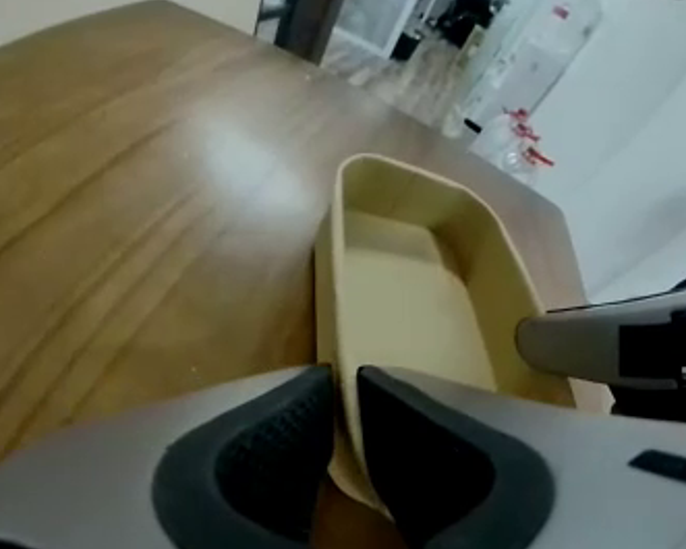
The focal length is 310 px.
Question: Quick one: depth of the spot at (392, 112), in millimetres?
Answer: 301mm

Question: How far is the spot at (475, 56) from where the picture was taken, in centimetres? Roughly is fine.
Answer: 272cm

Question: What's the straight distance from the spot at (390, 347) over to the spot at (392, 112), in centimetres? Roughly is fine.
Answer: 26cm

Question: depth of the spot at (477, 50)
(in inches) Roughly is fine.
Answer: 109in

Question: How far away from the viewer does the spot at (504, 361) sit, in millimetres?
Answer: 157mm

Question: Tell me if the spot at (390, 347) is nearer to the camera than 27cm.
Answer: Yes

